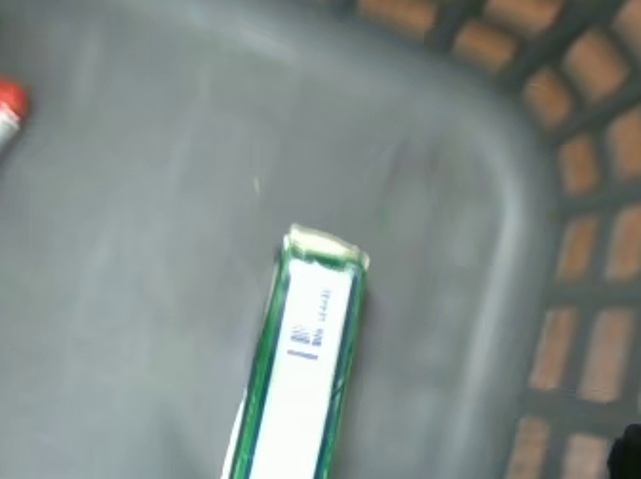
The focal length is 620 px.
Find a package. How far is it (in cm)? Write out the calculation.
Position in the image: (288, 421)
Edges: (244, 403), (339, 422)
Apparent span = √((339 - 244)² + (422 - 403)²) = 97 px
Physical span ≈ 3.0 cm
Depth = focal length × physical span / apparent span = 620 × 3.0 / 97 = 19.2 cm
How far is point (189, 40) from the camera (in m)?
0.216
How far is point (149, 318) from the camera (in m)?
0.204
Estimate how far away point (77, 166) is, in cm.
20.6
